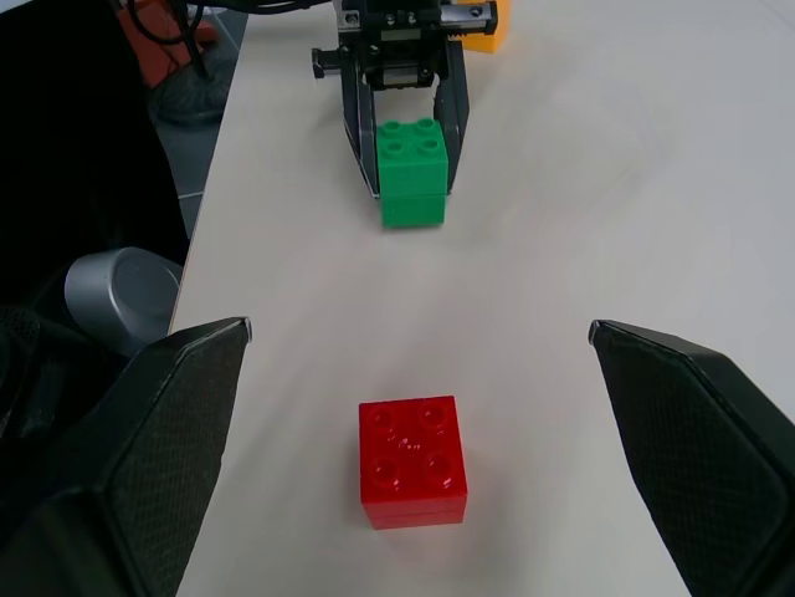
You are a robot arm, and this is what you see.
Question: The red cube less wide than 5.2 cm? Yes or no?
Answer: yes

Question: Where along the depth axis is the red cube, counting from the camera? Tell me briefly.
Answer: The red cube appears at a camera distance of 13.6 cm.

